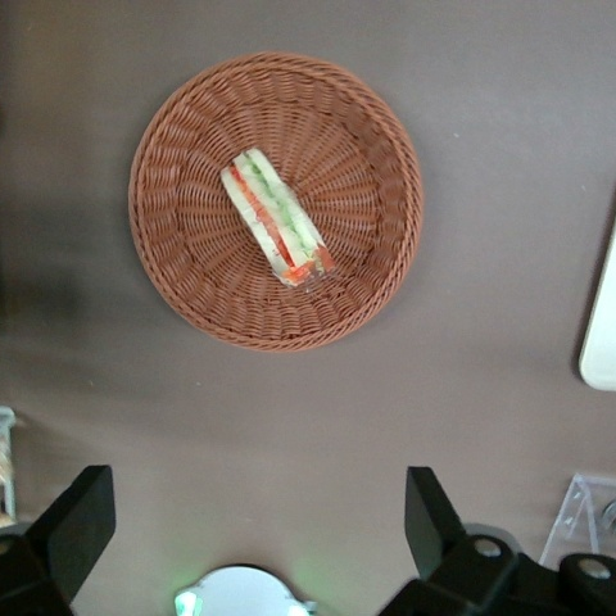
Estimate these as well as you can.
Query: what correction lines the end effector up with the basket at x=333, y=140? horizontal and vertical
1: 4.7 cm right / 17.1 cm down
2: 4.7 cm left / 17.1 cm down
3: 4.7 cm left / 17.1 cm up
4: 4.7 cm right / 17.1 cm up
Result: 4
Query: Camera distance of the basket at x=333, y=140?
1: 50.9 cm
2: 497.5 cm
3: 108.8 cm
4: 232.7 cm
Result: 1
